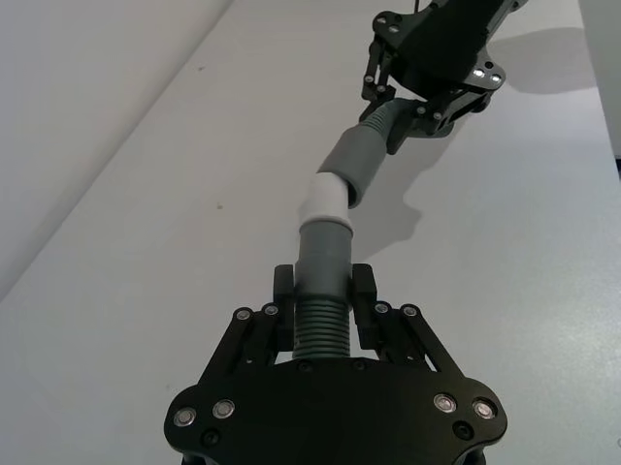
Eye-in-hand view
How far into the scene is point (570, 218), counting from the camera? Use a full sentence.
The distance from the camera to point (570, 218) comes out to 29.9 centimeters.
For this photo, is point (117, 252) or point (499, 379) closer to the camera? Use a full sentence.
Of the two, point (117, 252) and point (499, 379), the one nearest the camera is point (499, 379).
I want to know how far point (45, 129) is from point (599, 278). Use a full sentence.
The distance from point (45, 129) to point (599, 278) is 51.1 centimeters.
